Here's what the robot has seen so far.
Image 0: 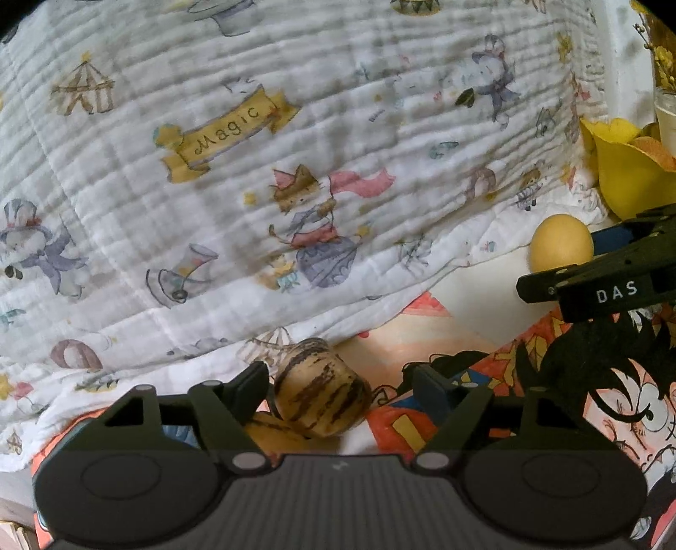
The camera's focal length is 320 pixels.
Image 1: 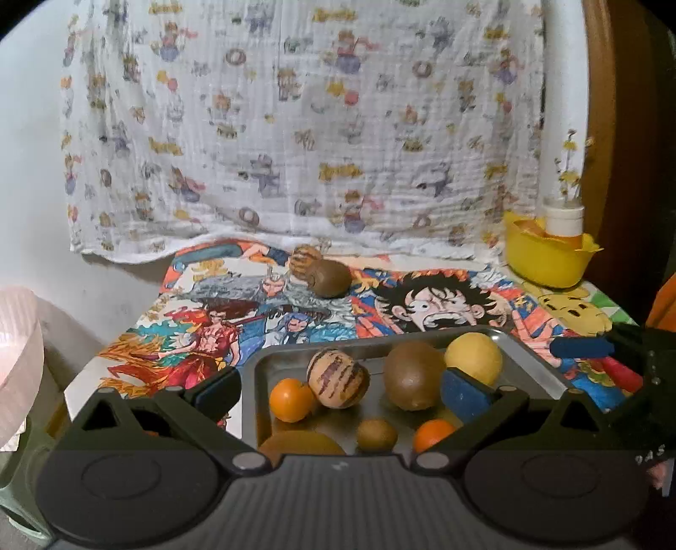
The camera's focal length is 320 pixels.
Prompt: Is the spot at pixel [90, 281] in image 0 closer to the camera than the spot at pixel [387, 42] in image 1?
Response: Yes.

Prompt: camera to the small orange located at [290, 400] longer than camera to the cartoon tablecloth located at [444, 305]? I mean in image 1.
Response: No.

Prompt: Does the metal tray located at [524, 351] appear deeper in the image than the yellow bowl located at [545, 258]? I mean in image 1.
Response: No.

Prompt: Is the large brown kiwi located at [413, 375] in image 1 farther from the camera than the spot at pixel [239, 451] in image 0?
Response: Yes.

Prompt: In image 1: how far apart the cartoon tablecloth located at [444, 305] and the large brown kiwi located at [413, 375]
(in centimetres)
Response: 20.4 cm.

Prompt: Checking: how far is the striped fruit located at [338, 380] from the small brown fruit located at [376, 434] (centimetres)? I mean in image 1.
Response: 5.1 cm.

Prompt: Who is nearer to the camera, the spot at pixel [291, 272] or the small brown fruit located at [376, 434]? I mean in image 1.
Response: The small brown fruit located at [376, 434].

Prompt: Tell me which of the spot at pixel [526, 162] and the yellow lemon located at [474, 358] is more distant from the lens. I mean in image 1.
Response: The spot at pixel [526, 162].

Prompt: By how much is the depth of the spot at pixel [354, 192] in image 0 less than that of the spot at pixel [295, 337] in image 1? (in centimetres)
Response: 15.8 cm.

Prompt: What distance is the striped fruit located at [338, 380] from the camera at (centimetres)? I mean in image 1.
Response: 23.1 cm.

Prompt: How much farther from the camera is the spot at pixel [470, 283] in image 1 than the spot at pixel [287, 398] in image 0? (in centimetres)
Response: 33.2 cm.

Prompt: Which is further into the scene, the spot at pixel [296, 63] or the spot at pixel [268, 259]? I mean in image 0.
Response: The spot at pixel [268, 259].

